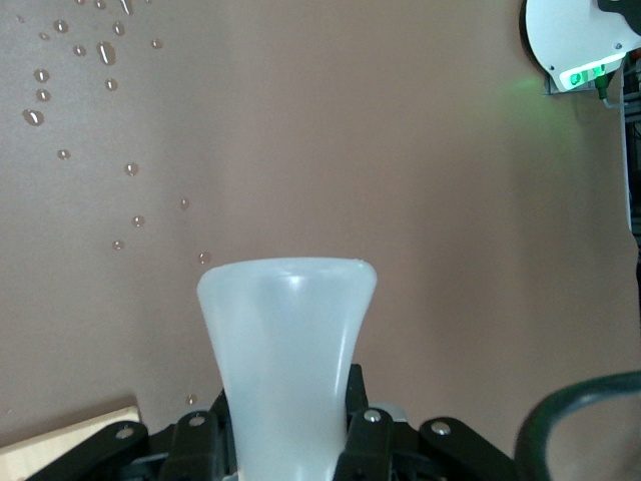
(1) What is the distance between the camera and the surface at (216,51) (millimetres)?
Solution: Around 365 millimeters
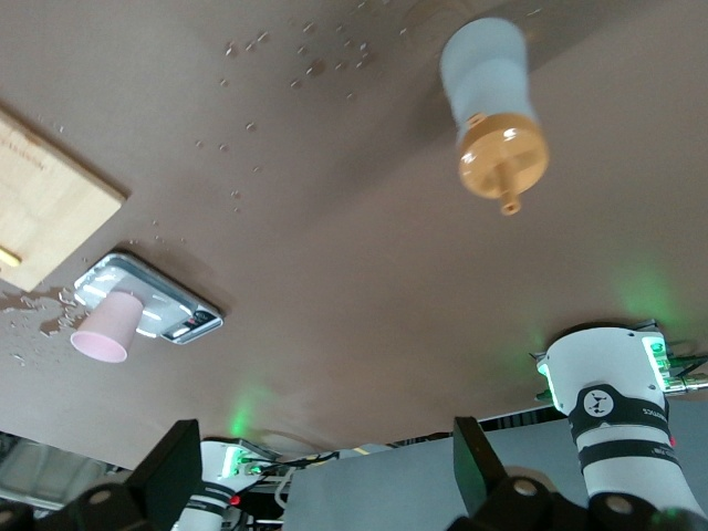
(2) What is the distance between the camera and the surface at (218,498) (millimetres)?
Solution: Around 1147 millimeters
